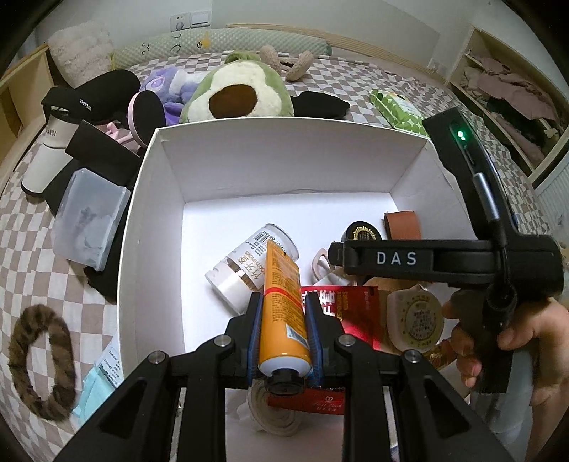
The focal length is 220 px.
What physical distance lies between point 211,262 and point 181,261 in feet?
0.117

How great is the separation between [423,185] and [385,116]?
316 mm

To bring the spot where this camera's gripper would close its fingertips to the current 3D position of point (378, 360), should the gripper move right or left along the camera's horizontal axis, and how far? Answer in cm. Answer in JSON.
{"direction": "right", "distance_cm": 3.8}

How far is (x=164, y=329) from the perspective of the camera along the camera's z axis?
0.147 metres

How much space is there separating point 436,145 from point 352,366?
0.117 metres

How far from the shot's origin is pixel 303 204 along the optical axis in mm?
274

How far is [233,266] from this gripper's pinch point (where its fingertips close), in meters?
0.064

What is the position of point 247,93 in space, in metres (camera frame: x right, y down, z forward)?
(-0.046, -0.198, 0.239)

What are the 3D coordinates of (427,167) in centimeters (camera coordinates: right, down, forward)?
(18.5, -9.6, 22.1)

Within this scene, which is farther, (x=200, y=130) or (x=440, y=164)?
(x=440, y=164)

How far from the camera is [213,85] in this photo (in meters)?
0.239

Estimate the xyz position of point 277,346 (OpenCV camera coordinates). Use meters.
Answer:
(-0.002, 0.044, 0.086)

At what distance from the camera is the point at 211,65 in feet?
1.582

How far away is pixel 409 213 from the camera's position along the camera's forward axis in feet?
0.846

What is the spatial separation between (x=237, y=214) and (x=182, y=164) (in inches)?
3.53

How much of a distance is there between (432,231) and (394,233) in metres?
0.053

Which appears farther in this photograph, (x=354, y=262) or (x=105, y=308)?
(x=105, y=308)

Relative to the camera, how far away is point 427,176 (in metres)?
0.225

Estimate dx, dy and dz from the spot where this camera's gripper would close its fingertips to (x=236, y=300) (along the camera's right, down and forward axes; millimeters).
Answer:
(-37, 11, 40)

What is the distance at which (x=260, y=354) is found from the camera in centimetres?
8.6

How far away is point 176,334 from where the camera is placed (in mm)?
173

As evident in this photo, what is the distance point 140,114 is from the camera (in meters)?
0.215

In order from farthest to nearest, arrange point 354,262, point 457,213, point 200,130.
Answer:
point 457,213 > point 200,130 > point 354,262

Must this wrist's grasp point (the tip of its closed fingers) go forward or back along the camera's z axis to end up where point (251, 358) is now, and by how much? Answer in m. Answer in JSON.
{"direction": "back", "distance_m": 0.056}

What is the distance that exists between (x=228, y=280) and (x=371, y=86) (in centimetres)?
73.0

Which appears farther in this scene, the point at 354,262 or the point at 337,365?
the point at 354,262

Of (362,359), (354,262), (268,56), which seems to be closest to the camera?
(362,359)
